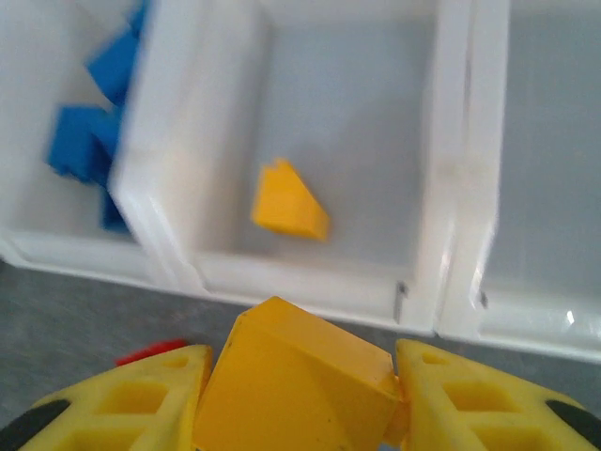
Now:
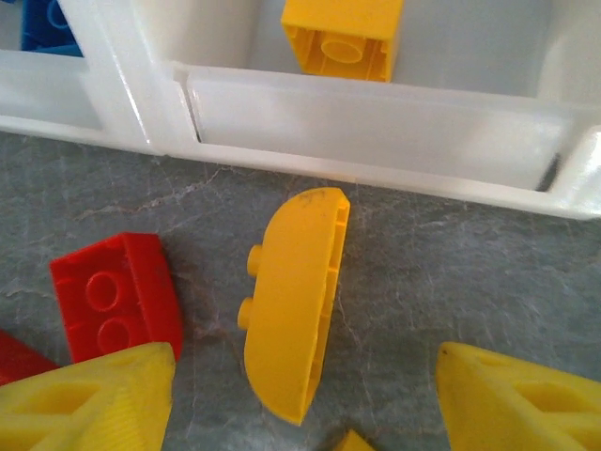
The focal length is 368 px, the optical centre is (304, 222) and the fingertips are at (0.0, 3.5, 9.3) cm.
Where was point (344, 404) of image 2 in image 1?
out of view
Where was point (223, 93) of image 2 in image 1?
[218, 269]
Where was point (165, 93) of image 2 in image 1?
[186, 269]
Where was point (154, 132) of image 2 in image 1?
[180, 284]
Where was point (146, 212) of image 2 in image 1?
[175, 324]
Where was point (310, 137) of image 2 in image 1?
[267, 291]
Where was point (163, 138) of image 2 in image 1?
[185, 287]
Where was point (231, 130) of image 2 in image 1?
[223, 285]
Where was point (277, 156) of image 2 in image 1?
[249, 299]
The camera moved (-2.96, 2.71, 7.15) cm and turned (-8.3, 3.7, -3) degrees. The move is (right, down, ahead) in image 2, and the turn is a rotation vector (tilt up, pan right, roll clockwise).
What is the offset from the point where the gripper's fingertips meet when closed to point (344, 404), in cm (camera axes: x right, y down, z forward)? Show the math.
In image 1: out of view, so can't triangulate
Depth ≈ 12.5 cm
Right of the camera = (x - centre x) · depth / focal length = (344 - 304) · 12.5 / 368 = 1.4 cm
Down from the camera = (y - centre y) · depth / focal length = (404 - 222) · 12.5 / 368 = 6.2 cm
Offset = (right, down, depth) - fingertips = (1.4, 6.2, 12.5) - (0.0, 3.5, 9.3) = (1.4, 2.7, 3.2) cm
Is that point where the fingertips would close? no
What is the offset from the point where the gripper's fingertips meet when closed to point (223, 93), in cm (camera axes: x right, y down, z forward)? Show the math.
In image 1: (218, 269)
Lens distortion: small
Without the rotation = (218, 269) rotated by (8.3, -3.7, 3) degrees = (192, 211)
Shift in y = 211 - 93 = 118 px
Pixels from centre = 211 - 222 = -11 px
Depth = (focal length · move down - pixels from centre · move ahead) / shift = (368 · 2.71 - (-11) · 7.15) / 118 = (997.28 - (-78.65)) / 118 = 1075.93 / 118 = 9.1 cm
Right of the camera = (x - centre x) · depth / focal length = (223 - 304) · 9.1 / 368 = -2.0 cm
Down from the camera = (y - centre y) · depth / focal length = (93 - 222) · 9.1 / 368 = -3.2 cm
Offset = (right, down, depth) - fingertips = (-2.0, -3.2, 9.1) - (0.0, 3.5, 9.3) = (-2.0, -6.7, -0.2) cm
Is that point where the fingertips would close? no
